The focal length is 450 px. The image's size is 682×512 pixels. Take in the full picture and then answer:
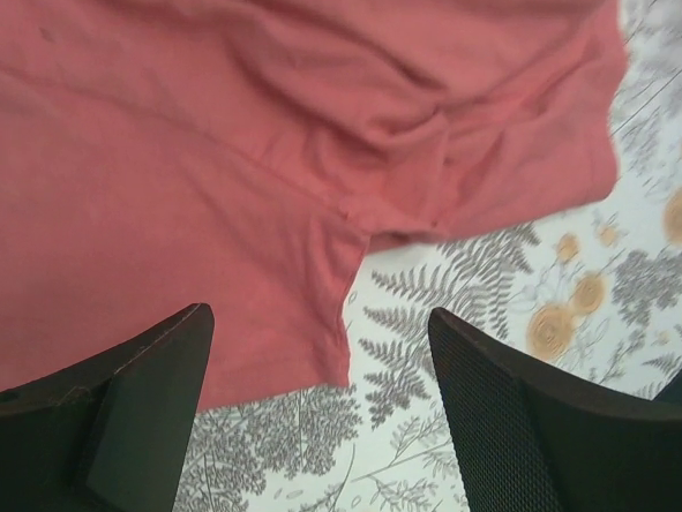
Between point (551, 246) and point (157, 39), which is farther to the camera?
point (551, 246)

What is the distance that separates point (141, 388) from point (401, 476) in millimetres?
219

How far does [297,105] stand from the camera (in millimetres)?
215

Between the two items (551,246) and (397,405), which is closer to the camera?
(397,405)

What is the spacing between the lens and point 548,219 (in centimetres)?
29.6

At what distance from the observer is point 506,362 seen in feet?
0.31

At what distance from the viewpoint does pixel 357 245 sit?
22.4 cm

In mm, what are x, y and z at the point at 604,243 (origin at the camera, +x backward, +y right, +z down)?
(-318, 181, -8)

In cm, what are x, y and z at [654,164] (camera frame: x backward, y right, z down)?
(-33.0, 22.4, -6.6)

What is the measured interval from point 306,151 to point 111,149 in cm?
9.0

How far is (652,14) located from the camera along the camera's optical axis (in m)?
0.32

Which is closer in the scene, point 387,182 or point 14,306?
point 14,306

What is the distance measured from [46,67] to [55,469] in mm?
180

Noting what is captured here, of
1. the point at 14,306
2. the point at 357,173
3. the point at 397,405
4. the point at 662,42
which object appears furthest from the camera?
the point at 662,42

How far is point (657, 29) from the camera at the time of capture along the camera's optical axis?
0.32m

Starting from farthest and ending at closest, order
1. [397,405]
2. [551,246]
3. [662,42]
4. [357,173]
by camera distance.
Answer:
[662,42] → [551,246] → [397,405] → [357,173]

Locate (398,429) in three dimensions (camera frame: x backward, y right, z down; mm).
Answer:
(-265, 34, 102)

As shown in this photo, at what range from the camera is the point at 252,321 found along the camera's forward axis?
0.22 m

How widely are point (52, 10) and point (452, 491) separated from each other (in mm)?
331

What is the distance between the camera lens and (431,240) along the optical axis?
0.857 ft

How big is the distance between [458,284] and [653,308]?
0.18 meters

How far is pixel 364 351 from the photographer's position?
0.25 metres
